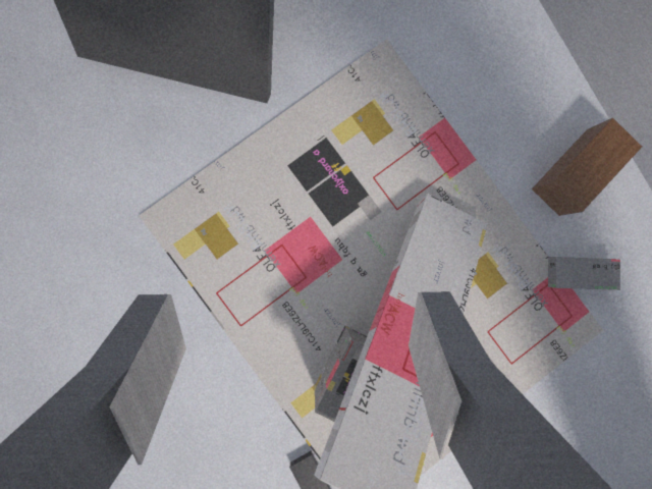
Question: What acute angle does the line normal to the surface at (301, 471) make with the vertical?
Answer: 0 degrees

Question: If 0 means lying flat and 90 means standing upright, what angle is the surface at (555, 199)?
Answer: 90 degrees

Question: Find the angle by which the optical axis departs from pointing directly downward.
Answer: 3 degrees

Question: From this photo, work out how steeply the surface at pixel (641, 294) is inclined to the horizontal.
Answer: 0 degrees

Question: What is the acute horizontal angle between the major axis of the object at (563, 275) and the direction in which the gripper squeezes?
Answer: 2 degrees

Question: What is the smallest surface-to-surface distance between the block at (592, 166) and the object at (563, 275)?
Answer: 37 mm

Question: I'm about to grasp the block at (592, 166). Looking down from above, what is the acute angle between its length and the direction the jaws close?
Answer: 46 degrees

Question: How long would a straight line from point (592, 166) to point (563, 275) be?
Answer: 92 mm

